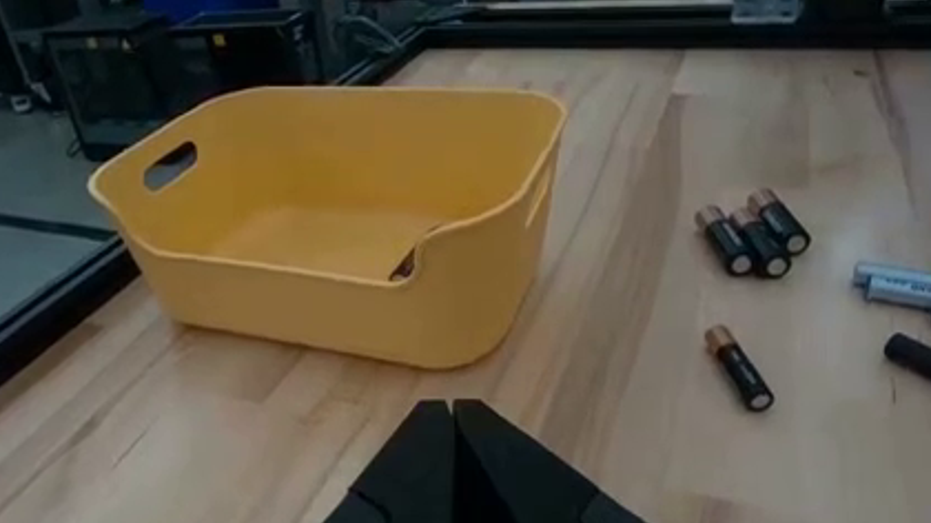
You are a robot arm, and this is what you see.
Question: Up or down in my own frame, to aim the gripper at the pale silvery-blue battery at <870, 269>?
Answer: down

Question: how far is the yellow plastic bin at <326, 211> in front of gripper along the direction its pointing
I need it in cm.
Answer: 33 cm

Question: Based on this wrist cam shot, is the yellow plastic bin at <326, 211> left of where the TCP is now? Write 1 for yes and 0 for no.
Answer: 1

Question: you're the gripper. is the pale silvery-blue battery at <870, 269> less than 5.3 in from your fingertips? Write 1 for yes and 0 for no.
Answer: 0

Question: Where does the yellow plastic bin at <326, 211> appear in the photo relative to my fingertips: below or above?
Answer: above

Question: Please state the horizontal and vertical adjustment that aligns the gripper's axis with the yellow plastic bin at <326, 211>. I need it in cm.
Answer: 4 cm to the left / 4 cm down

